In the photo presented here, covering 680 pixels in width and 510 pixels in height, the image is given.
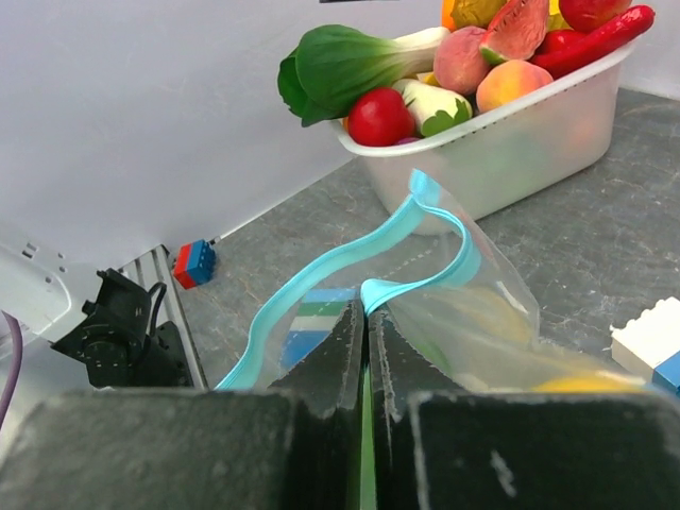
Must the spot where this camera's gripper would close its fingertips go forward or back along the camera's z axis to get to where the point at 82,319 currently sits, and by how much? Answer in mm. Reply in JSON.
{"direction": "forward", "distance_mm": 284}

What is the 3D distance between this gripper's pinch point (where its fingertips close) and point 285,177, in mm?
695

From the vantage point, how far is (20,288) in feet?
1.347

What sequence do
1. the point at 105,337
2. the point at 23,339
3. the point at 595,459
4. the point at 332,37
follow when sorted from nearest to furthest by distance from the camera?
the point at 595,459
the point at 105,337
the point at 332,37
the point at 23,339

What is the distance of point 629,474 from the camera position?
2.9 cm

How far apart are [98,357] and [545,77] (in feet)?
1.723

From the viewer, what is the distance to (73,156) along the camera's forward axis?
2.223 ft

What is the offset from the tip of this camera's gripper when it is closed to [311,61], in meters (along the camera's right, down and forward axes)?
(-0.038, -0.227, 0.350)

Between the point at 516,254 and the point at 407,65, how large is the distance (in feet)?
0.869

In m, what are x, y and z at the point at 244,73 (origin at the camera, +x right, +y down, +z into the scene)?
(-0.144, -0.277, 0.713)

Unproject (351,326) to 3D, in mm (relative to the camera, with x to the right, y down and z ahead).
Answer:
(3, 18, 116)

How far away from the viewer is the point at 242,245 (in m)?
0.704

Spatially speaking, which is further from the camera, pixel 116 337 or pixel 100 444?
pixel 116 337

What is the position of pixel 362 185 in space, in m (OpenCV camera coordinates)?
(0.037, -0.106, 0.705)

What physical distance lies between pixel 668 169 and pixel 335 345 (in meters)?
0.565

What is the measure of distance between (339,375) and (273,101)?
0.725 meters

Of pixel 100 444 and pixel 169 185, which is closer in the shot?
pixel 100 444

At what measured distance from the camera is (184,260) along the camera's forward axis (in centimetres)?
67.3

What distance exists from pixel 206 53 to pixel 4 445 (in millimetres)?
568

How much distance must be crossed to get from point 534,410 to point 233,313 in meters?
0.588

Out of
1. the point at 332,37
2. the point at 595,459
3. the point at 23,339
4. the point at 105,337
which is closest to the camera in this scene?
the point at 595,459

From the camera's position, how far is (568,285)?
44.2cm

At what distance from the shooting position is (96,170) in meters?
0.698

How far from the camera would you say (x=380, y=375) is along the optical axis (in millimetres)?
86

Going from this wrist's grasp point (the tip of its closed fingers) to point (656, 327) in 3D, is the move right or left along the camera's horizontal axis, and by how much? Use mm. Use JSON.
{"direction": "right", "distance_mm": 243}

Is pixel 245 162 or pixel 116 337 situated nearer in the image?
pixel 116 337

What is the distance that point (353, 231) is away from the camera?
0.632m
